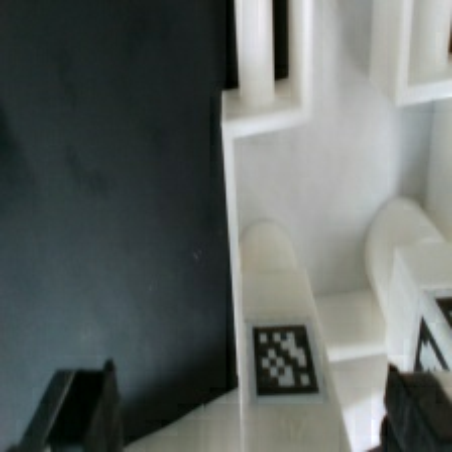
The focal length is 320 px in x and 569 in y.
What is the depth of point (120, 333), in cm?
18.2
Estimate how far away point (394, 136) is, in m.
0.153
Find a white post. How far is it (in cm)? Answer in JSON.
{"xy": [257, 21], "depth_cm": 12.6}
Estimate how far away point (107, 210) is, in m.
0.163
